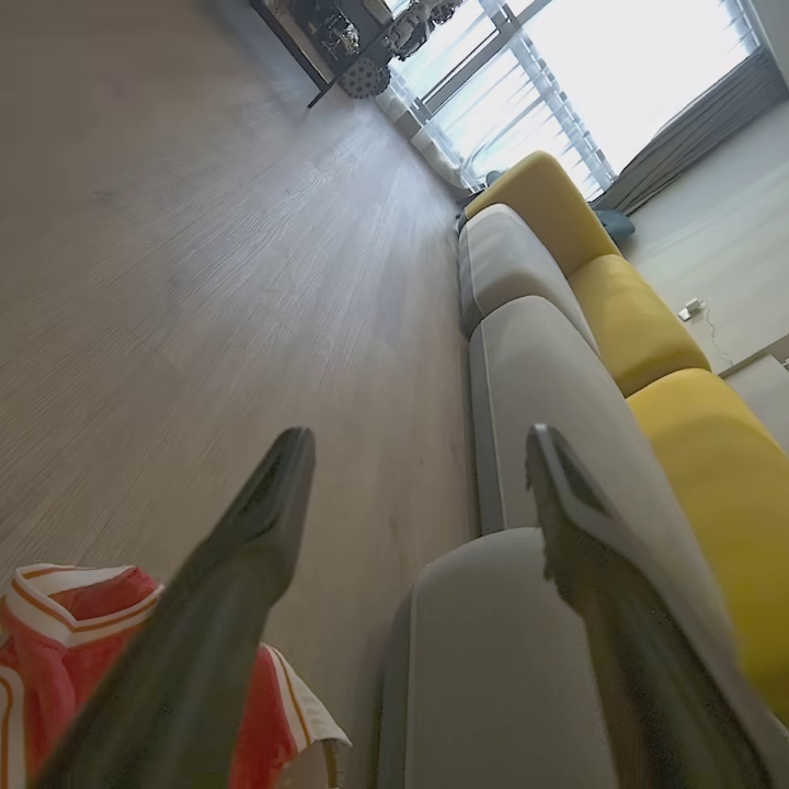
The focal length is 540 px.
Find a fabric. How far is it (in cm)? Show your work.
Pixel: (537, 190)
Endpoints: (503, 176), (572, 272)
Apparent size = sqrt((572 - 503)^2 + (272 - 176)^2) = 118 px
True size ≈ 63.0 cm
Distance from the camera = focal length * true size / apparent size = 540 * 63.0 / 118 = 288.3 cm
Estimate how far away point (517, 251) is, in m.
2.086
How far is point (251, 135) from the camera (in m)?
1.465
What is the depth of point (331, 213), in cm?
160.0
